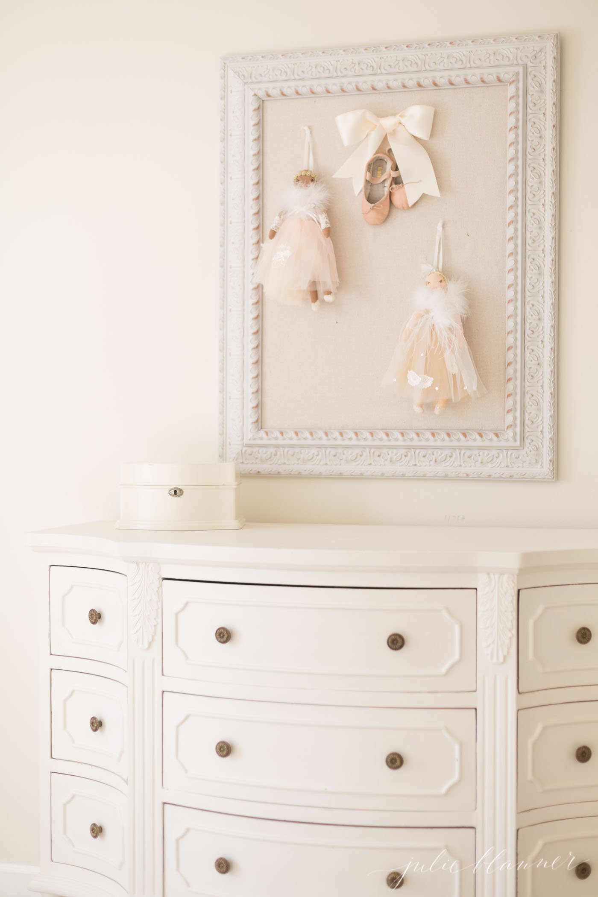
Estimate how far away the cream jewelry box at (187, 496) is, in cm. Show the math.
Edge pixels: (120, 498), (236, 496)
Physical size: about 30.2 cm
Size in the image = sqrt((236 - 120)^2 + (498 - 496)^2) = 116 px
Focal length: about 680 px
Distance from the camera = focal length * physical size / size in the image = 680 * 30.2 / 116 = 177.0 cm
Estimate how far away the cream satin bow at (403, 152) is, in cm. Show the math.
Edge pixels: (333, 176), (435, 176)
Physical size: about 29.3 cm
Size in the image = 435 - 333 = 102 px
Distance from the camera = focal length * physical size / size in the image = 680 * 29.3 / 102 = 195.3 cm
